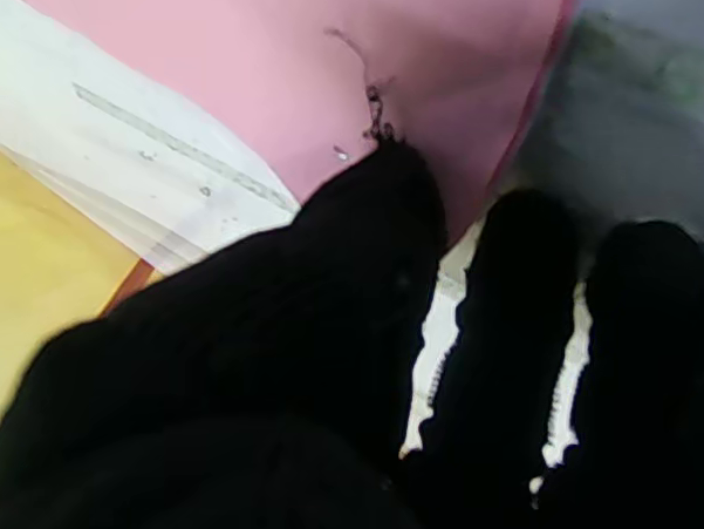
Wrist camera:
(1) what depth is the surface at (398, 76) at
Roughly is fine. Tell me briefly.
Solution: About 112mm.
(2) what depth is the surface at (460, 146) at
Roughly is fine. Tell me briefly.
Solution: About 116mm.
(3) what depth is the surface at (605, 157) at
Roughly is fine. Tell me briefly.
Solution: About 94mm.
